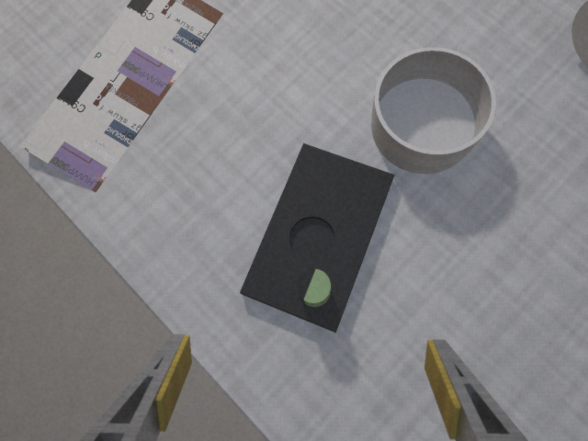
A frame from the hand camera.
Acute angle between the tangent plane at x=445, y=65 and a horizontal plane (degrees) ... 89
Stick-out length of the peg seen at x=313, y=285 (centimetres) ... 2.3
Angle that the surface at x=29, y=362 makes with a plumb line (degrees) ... 90
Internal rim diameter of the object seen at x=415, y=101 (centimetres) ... 6.3
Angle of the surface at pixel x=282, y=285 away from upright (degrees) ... 90
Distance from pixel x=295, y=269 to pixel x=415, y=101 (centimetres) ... 13.2
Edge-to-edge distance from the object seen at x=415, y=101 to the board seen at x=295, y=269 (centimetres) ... 0.8
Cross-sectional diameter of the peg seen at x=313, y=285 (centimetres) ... 1.8
